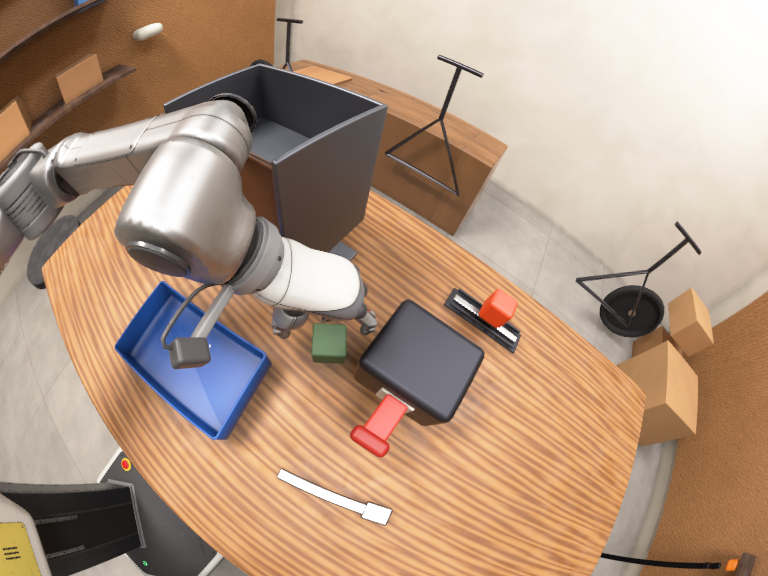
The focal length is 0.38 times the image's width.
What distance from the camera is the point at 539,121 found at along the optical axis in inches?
60.44

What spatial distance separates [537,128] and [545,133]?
0.07 meters

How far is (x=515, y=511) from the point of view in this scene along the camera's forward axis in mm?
384

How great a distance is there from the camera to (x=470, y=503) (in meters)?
0.39

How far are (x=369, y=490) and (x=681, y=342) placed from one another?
196.5 centimetres

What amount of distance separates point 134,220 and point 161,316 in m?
0.44

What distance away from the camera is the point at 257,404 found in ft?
1.36

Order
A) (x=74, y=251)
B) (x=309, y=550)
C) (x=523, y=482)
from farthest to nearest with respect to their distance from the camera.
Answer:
1. (x=74, y=251)
2. (x=523, y=482)
3. (x=309, y=550)

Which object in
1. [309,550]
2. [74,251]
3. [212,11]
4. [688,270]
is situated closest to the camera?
[309,550]

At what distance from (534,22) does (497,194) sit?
1.32 metres

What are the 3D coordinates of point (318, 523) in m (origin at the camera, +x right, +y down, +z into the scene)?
(-0.102, 0.365, 0.336)

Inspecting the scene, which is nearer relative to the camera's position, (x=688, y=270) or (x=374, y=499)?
(x=374, y=499)

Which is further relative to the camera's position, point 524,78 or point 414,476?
point 524,78

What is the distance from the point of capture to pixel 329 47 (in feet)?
6.22

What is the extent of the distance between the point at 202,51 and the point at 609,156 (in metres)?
2.97

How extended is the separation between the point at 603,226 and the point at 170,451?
257.5cm

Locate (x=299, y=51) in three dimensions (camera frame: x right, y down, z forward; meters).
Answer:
(-0.814, -2.278, 2.048)

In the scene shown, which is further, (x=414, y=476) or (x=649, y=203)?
(x=649, y=203)

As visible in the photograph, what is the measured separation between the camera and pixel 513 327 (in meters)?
0.55

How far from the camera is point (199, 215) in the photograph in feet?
0.47

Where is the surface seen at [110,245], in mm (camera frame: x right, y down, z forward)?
(-671, -104, 479)

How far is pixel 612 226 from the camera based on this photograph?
167.8 cm

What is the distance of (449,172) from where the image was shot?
1384mm
